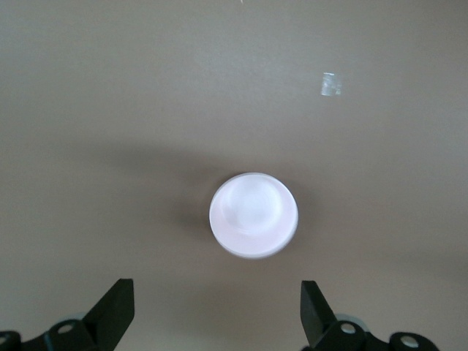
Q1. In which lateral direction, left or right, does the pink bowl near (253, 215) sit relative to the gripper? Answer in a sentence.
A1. With respect to the fingers, the pink bowl is located on the right.

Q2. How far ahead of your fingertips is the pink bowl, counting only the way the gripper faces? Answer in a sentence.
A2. The pink bowl lies ahead of the gripper tips, along the gripper axis, by 0.262 metres.

